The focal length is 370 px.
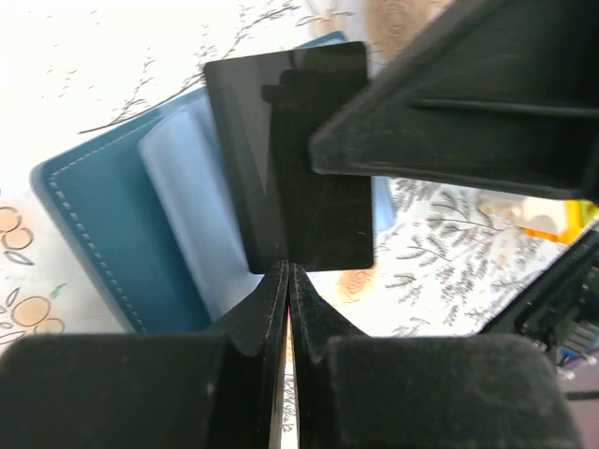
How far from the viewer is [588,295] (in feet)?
1.120

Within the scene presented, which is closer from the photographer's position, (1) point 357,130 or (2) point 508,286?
(1) point 357,130

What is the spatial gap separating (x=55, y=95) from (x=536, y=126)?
15.7 cm

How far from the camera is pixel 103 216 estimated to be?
13.5cm

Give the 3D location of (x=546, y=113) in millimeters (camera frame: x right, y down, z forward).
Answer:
(68, -30, 97)

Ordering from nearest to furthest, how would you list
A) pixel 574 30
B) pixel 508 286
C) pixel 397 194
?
pixel 574 30
pixel 397 194
pixel 508 286

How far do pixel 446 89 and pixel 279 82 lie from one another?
0.051 meters

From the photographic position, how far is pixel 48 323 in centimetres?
14.4

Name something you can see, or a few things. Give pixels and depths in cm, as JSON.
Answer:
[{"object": "black credit card", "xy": [291, 159], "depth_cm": 12.8}]

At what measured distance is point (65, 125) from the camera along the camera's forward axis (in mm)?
131

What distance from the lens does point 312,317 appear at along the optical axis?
88 mm

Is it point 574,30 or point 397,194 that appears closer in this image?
point 574,30

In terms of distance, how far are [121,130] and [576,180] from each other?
0.147 meters

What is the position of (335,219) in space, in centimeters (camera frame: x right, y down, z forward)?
(1.6, -0.3, 13.7)

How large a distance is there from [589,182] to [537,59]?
0.036 meters

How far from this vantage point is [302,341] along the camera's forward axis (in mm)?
72

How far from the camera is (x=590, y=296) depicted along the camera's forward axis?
13.41 inches

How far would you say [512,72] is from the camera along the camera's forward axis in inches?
3.93
